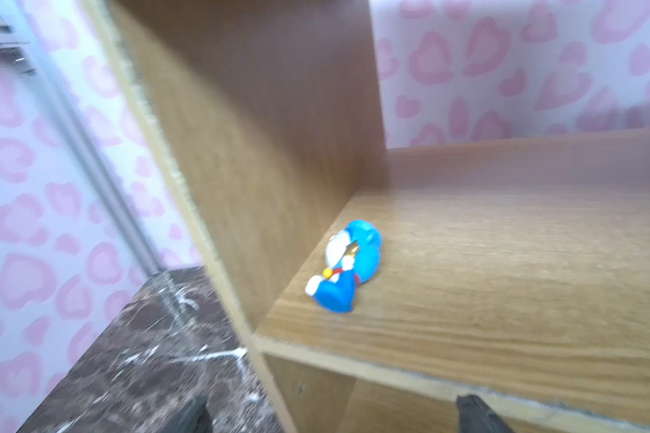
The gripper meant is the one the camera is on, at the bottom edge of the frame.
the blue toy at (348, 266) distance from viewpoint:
147mm.
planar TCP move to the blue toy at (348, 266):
Right by 7mm, then up by 11mm.
